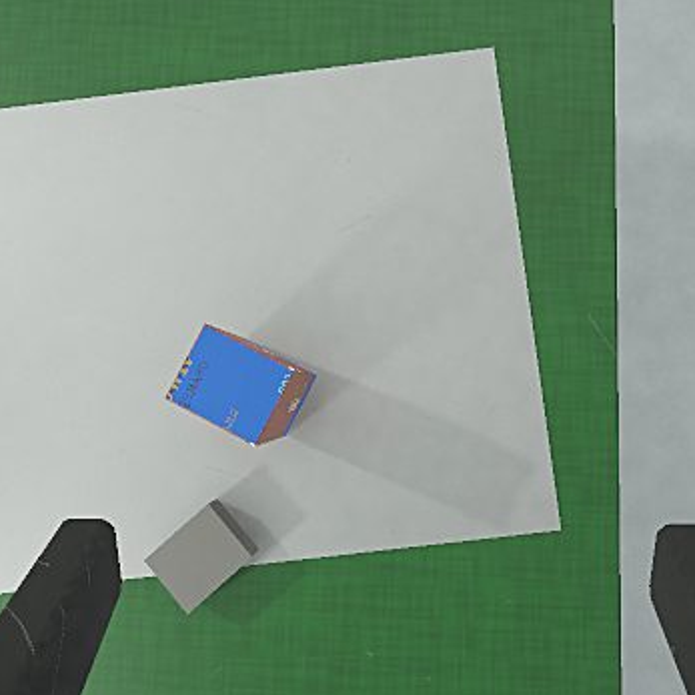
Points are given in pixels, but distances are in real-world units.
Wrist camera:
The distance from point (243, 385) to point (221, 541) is 13.1 cm.
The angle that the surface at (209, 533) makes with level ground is 0°.
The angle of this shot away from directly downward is 5°.
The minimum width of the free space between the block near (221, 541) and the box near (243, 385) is 5.3 cm.
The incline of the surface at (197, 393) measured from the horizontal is 0°.
